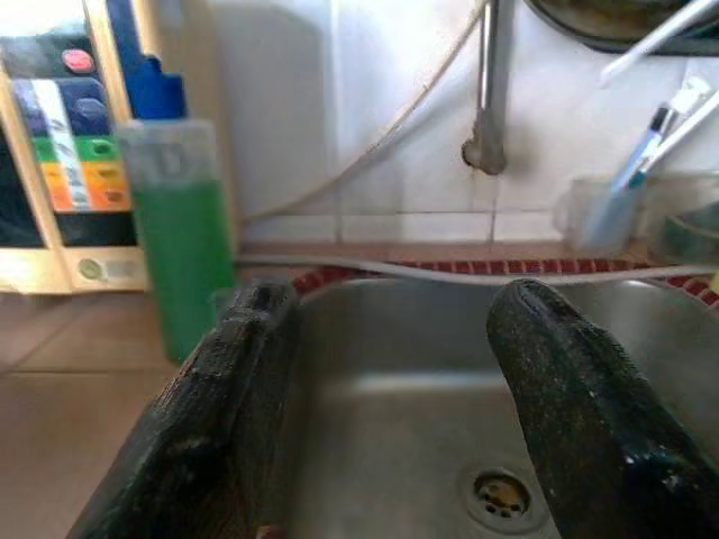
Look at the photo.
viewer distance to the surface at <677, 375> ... 44.5 centimeters
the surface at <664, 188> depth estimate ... 45.5 centimeters
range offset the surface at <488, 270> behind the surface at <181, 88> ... 21.2 centimeters
